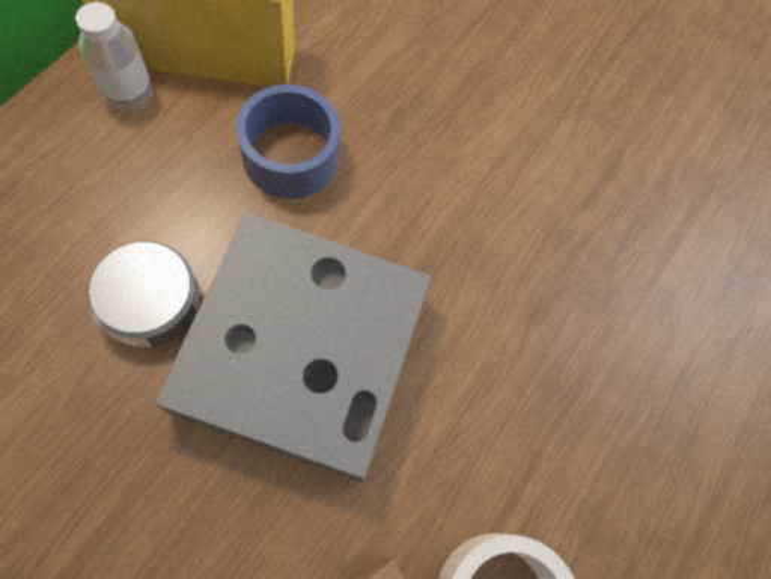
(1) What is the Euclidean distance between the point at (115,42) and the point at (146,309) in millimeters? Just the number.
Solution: 231
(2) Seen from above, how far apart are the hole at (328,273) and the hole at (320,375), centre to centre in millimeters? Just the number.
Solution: 85
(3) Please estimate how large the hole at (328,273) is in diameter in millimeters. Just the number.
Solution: 29
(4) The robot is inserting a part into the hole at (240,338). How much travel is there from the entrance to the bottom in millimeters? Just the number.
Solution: 19
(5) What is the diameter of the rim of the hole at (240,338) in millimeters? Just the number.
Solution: 24
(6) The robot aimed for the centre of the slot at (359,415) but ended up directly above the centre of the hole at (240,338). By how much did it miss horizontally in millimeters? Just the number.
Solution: 110
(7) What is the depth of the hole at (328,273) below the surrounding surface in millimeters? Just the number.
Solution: 19
